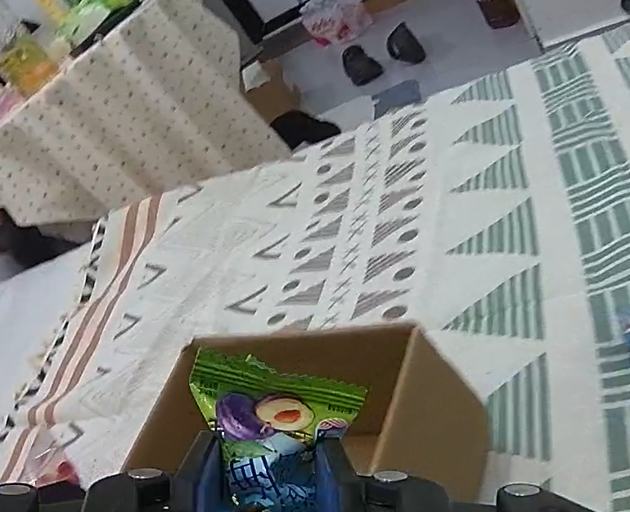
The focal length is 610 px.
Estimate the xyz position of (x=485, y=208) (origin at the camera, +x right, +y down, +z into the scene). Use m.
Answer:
(0.139, -0.039, 0.485)

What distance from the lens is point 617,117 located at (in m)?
0.467

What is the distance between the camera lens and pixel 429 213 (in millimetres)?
515

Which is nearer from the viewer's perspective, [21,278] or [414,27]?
[21,278]

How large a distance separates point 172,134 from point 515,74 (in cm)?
58.7

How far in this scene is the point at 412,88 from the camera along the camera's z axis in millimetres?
1891

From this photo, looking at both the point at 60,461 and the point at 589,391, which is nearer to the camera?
the point at 589,391

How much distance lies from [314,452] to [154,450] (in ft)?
0.720

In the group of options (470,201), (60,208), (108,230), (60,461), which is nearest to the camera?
(470,201)

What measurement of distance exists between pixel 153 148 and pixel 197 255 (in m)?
0.342

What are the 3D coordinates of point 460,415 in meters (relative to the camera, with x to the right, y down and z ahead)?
(0.066, 0.071, 0.264)

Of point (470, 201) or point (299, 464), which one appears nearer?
point (299, 464)

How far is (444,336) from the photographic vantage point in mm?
394

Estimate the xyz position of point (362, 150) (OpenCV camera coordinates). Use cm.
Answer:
(5.4, -12.0, 68.3)

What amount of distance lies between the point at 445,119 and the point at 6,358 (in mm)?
688

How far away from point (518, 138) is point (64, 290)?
681mm

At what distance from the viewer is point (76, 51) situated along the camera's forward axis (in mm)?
928

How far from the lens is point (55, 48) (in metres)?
0.996

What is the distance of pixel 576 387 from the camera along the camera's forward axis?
308 millimetres

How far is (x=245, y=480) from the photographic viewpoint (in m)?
0.122

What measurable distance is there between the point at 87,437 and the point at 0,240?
131.3 cm

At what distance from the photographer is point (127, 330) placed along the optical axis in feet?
2.265

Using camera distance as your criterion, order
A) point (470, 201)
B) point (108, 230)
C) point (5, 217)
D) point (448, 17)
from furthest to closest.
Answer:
point (448, 17), point (5, 217), point (108, 230), point (470, 201)
